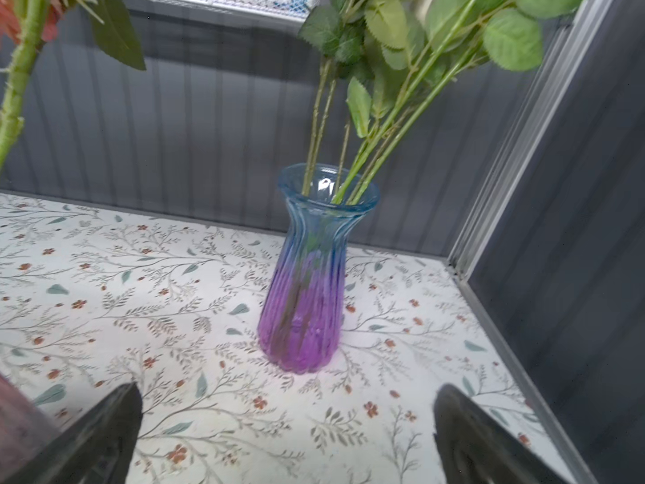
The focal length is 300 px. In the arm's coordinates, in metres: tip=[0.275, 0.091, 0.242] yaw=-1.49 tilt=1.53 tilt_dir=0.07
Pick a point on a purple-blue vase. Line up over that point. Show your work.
Purple-blue vase: pixel (301, 312)
Spot straight below the gripper: below the picture
Gap right in the picture ≈ 0.039 m
Gap up in the picture ≈ 0.189 m
Picture right, in the arm's axes = (cos(yaw), sin(yaw)) = (cos(-1.49), sin(-1.49)) = (0.081, -0.997)
Picture up, in the arm's axes = (-sin(yaw), cos(yaw)) = (0.997, 0.081)
Move = gap right × picture right + gap up × picture up = 0.039 × (0.081, -0.997) + 0.189 × (0.997, 0.081) = (0.192, -0.024) m
Goal = tip + move = (0.275, 0.091) + (0.192, -0.024) = (0.467, 0.067) m
Distance to move = √(0.192² + (-0.024)²) = 0.193 m
Lined up before the move (within 0.02 m)? 0.193 ≥ 0.02, so no
